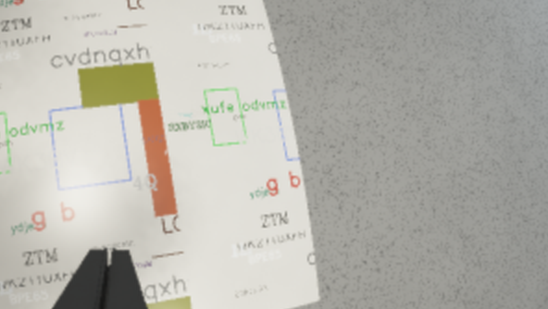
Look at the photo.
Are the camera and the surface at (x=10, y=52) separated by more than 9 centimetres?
Yes.
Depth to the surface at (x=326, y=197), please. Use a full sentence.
From where the picture was taken, the surface at (x=326, y=197) is about 22.4 centimetres away.
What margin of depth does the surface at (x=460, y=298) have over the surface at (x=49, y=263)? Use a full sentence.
The depth gap between the surface at (x=49, y=263) and the farther surface at (x=460, y=298) is 10.5 centimetres.
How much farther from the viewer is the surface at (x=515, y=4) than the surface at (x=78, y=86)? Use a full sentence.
Along the optical axis, the surface at (x=515, y=4) lies beyond the surface at (x=78, y=86) by 19.8 centimetres.
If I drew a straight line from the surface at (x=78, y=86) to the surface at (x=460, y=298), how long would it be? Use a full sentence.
The 3D distance between the surface at (x=78, y=86) and the surface at (x=460, y=298) comes to 26.7 centimetres.
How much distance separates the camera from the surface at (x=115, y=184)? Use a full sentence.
The camera depth at the surface at (x=115, y=184) is 17.6 centimetres.
